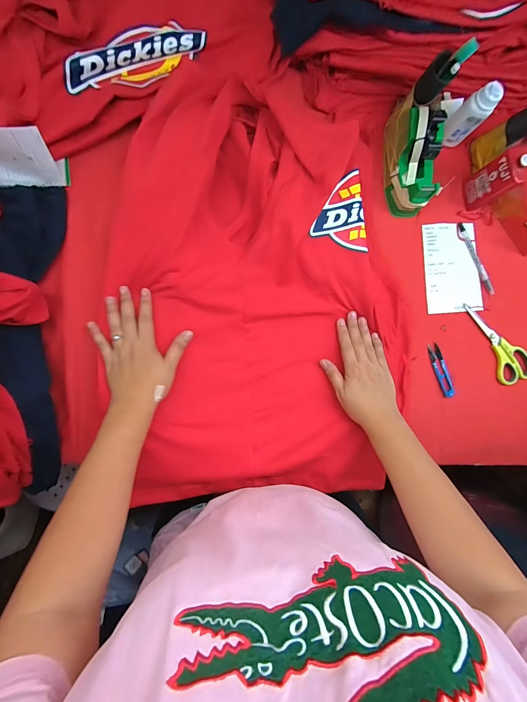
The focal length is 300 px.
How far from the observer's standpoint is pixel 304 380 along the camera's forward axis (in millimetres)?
505

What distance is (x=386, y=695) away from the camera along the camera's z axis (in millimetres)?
166

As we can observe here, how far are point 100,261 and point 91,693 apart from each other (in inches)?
18.96

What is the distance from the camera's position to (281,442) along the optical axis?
1.595ft

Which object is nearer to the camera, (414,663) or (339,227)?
(414,663)

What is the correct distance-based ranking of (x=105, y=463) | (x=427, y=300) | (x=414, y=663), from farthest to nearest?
(x=427, y=300), (x=105, y=463), (x=414, y=663)

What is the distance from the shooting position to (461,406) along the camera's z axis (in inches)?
22.08

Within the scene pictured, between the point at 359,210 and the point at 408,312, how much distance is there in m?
0.198

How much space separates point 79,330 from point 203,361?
8.06 inches

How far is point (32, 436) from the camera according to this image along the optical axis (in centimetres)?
46.6

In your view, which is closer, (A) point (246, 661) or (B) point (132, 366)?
(A) point (246, 661)

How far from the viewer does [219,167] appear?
0.472 m

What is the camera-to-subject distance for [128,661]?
19.1cm

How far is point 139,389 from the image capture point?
0.421m

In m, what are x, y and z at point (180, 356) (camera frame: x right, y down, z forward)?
(-0.130, 0.008, 0.463)

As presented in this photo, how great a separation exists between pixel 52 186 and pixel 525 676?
2.456 ft

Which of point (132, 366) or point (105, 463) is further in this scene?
point (132, 366)

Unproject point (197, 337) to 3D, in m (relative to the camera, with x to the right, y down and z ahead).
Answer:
(-0.106, -0.021, 0.474)

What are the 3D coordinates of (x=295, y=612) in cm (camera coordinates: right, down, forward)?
(2.4, 19.2, 21.7)

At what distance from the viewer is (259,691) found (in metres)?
0.173

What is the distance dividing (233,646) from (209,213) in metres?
0.502

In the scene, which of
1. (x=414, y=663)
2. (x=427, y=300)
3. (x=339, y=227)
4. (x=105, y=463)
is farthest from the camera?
(x=427, y=300)

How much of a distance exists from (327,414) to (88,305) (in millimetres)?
426
